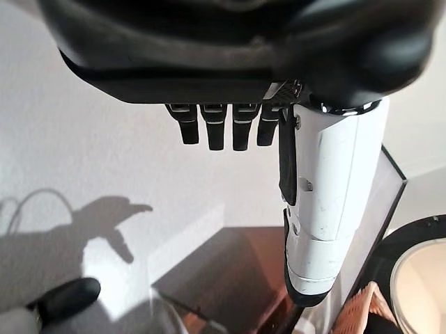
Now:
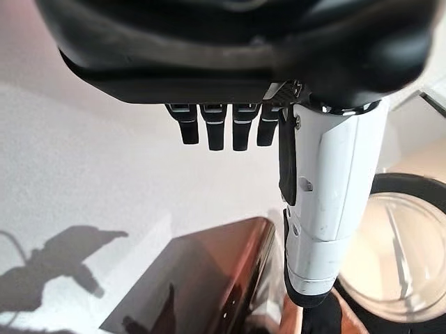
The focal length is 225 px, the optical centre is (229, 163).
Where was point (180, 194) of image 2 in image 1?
[237, 187]
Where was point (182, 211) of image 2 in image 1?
[236, 204]
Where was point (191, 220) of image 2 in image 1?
[242, 215]
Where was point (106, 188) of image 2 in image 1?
[177, 167]
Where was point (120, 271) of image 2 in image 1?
[175, 242]
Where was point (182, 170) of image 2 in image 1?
[243, 165]
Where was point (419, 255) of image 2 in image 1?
out of view
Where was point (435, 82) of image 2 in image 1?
out of view
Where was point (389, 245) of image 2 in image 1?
out of view
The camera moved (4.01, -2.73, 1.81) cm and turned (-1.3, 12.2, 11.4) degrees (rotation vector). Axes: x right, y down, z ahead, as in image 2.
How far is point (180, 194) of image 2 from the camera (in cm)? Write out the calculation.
Match in image 1: (237, 187)
Lens distortion: small
Without the rotation = (237, 187) rotated by (1.3, -12.2, -11.4) degrees = (193, 185)
Shift in x = 193 - 180 = 13 px
Pixels from centre = 193 - 229 = -36 px
Depth = (focal length * move right - pixels from centre * move ahead) / shift = (225 * 4.01 - (-36) * 1.81) / 13 = (902.25 - (-65.16)) / 13 = 967.41 / 13 = 74.4 cm
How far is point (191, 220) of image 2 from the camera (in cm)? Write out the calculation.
Match in image 1: (242, 215)
Lens distortion: small
Without the rotation = (242, 215) rotated by (1.3, -12.2, -11.4) degrees = (204, 211)
Shift in x = 204 - 191 = 13 px
Pixels from centre = 204 - 229 = -25 px
Depth = (focal length * move right - pixels from centre * move ahead) / shift = (225 * 4.01 - (-25) * 1.81) / 13 = (902.25 - (-45.25)) / 13 = 947.5 / 13 = 72.9 cm
